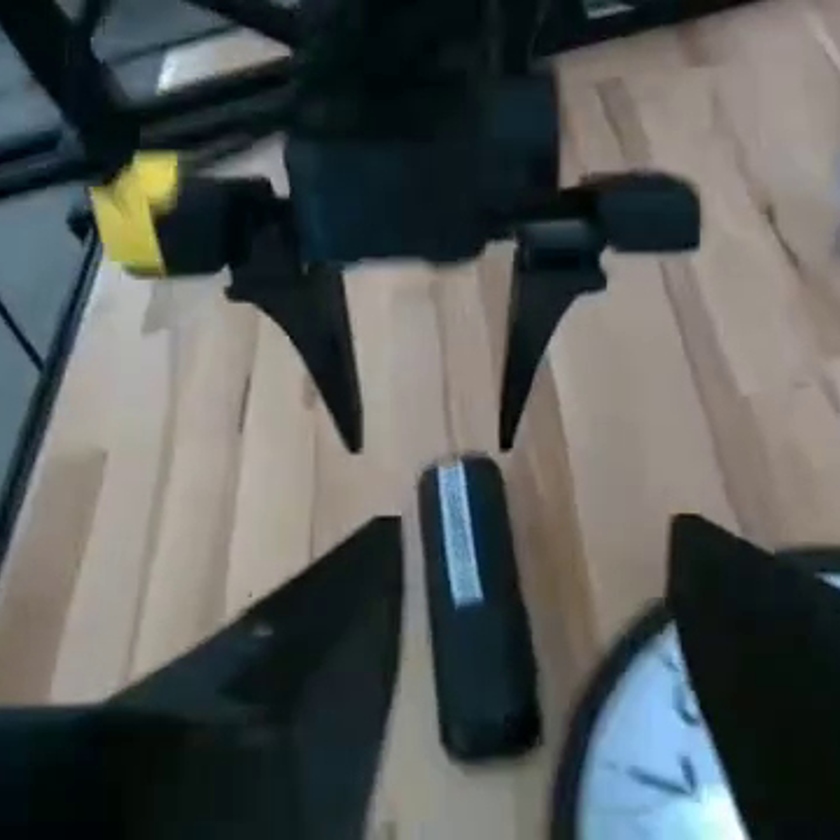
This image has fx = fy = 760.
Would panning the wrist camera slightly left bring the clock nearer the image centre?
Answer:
no
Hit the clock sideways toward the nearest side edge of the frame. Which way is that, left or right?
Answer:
right
